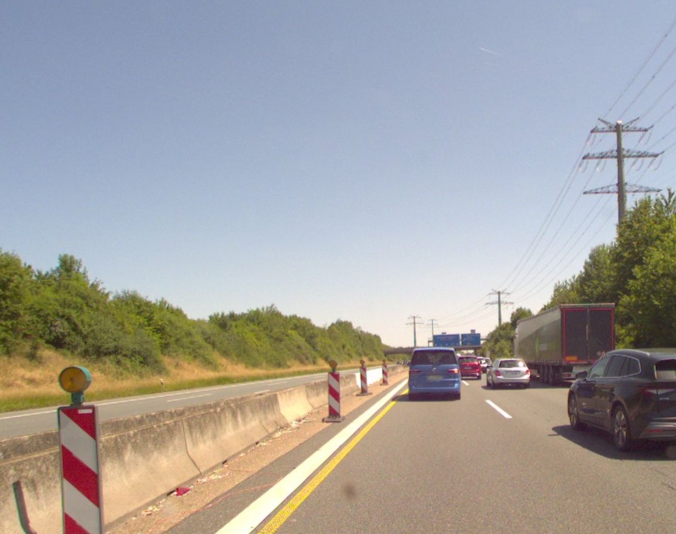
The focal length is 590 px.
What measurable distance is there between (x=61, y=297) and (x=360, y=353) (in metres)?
34.3

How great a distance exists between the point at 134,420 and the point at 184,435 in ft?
39.5

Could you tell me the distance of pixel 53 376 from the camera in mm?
42664

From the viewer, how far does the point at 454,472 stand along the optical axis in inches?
287

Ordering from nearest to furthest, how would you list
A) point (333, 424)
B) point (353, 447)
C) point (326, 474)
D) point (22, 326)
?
1. point (326, 474)
2. point (353, 447)
3. point (333, 424)
4. point (22, 326)

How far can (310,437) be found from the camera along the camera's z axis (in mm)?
11267

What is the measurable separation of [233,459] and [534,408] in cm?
978

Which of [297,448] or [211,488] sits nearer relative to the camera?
[211,488]

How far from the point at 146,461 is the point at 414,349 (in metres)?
14.2

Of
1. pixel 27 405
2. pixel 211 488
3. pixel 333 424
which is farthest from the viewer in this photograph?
pixel 27 405

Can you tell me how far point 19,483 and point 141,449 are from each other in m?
2.05

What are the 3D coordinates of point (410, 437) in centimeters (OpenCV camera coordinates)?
(139, 317, 1075)

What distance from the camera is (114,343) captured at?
166 ft

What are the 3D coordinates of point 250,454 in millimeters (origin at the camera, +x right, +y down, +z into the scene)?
(-1360, 3024, 9683)

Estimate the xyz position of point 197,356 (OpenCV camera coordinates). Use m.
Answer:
(-15.08, 10.15, 68.83)

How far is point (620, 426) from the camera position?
8.40 metres

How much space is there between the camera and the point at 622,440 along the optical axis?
26.8 feet

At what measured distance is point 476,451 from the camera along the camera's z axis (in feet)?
29.0

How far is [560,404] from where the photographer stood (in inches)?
658

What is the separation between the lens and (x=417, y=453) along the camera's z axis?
8.97 m

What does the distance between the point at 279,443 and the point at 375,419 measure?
13.1 feet

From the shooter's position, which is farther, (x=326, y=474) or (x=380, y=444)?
(x=380, y=444)

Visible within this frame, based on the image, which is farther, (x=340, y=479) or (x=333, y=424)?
(x=333, y=424)
